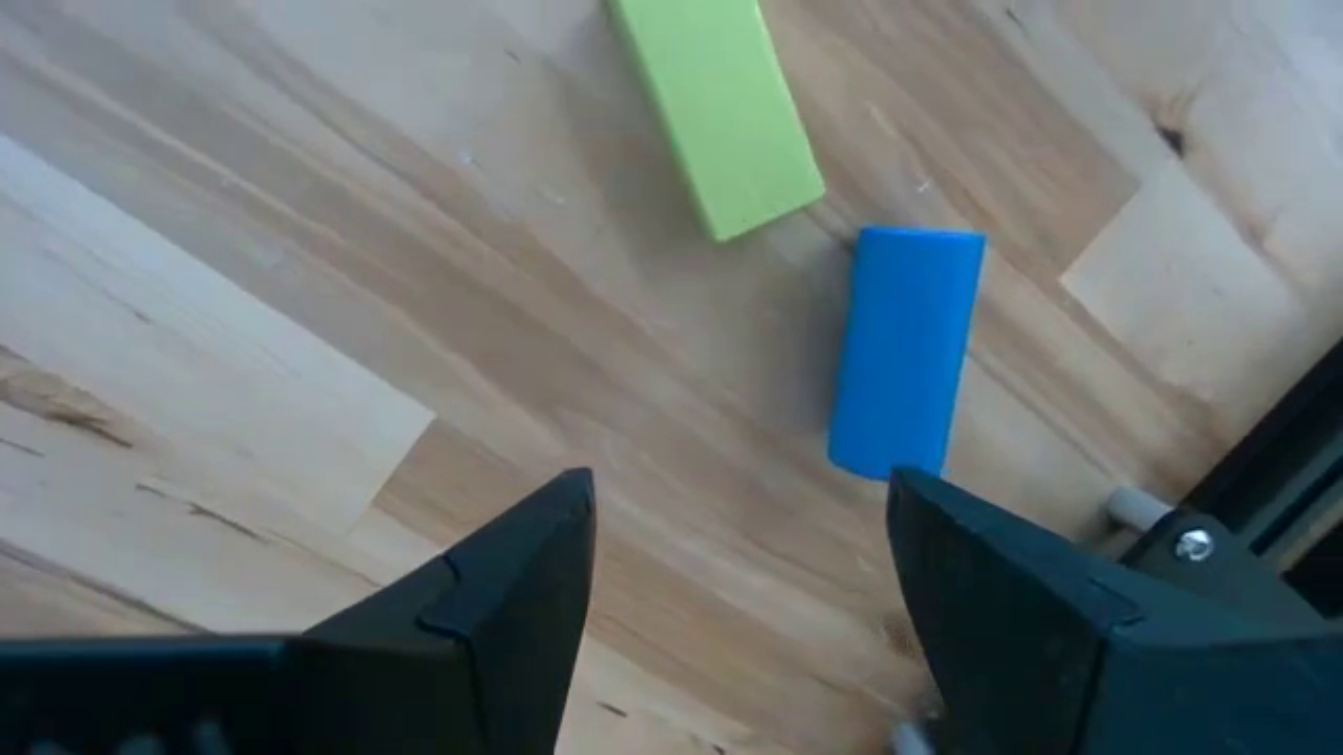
How much is the width of the blue block @ (915, 265)? I need it in centimeters. Tell me briefly.
Answer:
Side to side, the width of the blue block @ (915, 265) is about 2.8 cm.
Along whichever side is longest, how long is the blue block @ (915, 265)? I need it in centimeters. Tell me briefly.
Answer:
The real-world length of the blue block @ (915, 265) comes to approximately 6.1 cm.
Depth estimate for the yellow-green block @ (701, 49), please. I need it in centimeters. Tell me briefly.
Answer:
The distance from the camera to the yellow-green block @ (701, 49) is 14.5 cm.
How far away does the blue block @ (915, 265) sit from the point where this was shot? I need it in centimeters. Tell me briefly.
Answer:
Seen from the camera, the blue block @ (915, 265) lies at a depth of 15.8 cm.
